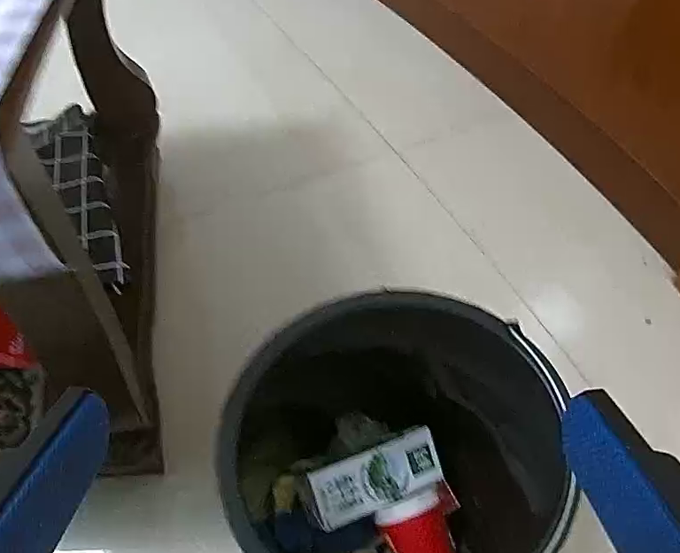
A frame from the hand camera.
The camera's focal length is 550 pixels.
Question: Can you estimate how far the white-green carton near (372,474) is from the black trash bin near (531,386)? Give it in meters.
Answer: 0.159m

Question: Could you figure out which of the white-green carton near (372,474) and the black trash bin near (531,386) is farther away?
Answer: the white-green carton

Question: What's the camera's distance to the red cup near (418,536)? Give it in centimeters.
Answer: 43.1cm

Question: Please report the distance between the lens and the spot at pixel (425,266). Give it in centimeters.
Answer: 71.6cm

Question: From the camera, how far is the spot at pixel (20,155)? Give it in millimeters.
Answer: 211mm

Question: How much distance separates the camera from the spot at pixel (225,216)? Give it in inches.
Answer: 29.5in

